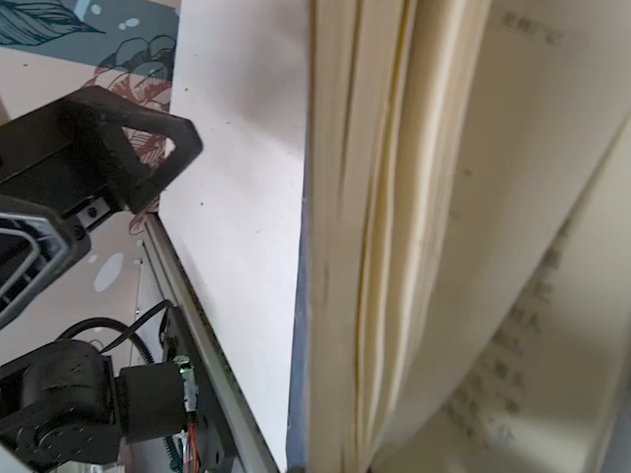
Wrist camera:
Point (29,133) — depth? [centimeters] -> 21.6 centimeters
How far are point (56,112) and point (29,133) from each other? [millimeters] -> 18 millimeters
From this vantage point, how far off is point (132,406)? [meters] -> 0.396 meters
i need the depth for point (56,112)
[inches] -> 9.0 inches
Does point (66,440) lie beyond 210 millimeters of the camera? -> Yes
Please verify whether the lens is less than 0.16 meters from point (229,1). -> No
